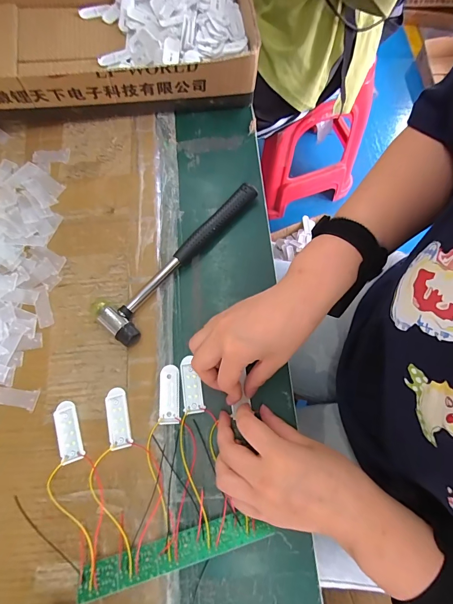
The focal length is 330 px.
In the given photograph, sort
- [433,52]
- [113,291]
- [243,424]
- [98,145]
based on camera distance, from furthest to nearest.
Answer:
[433,52] → [98,145] → [113,291] → [243,424]

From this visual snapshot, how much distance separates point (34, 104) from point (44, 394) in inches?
13.52

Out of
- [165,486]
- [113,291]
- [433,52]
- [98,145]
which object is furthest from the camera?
[433,52]

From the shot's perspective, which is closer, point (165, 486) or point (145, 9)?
point (165, 486)

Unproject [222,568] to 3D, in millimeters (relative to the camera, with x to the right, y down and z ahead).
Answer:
(-4, 240, 299)

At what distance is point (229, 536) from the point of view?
0.294 meters

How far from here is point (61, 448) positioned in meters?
0.324

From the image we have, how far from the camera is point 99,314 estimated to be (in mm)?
353

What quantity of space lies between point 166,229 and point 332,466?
305 mm

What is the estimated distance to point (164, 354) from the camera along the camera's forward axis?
35.7 centimetres

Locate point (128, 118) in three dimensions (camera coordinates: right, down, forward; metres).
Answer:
(-0.132, -0.248, 0.448)

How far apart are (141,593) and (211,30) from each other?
62.2 cm

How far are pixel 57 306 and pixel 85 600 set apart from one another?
0.272 m

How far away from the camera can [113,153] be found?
1.423 feet

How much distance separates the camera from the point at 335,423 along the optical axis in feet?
1.495

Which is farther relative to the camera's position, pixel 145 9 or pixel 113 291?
pixel 145 9

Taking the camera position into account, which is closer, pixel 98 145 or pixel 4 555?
pixel 4 555

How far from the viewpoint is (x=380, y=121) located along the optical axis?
1366 millimetres

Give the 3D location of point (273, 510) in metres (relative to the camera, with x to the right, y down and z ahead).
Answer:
(0.037, 0.165, 0.263)

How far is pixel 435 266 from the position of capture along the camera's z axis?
0.725 feet

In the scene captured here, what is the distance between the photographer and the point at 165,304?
377 millimetres

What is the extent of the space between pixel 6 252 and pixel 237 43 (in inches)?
15.21

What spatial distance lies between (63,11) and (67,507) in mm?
643
